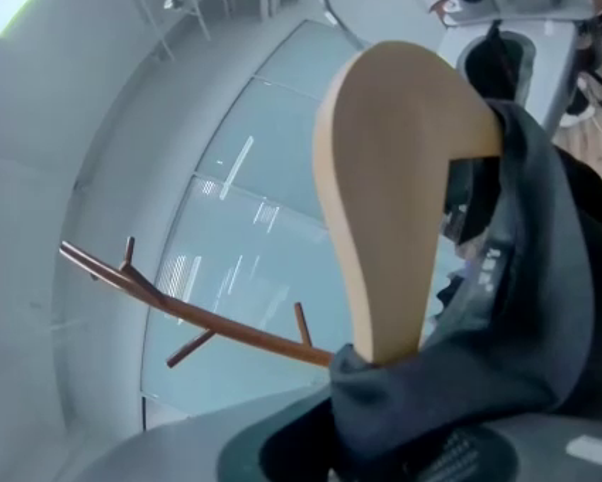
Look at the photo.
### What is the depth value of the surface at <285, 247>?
Approximately 1.91 m

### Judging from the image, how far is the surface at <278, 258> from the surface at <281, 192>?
Approximately 0.58 m

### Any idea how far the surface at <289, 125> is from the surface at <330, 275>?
Approximately 1.41 m

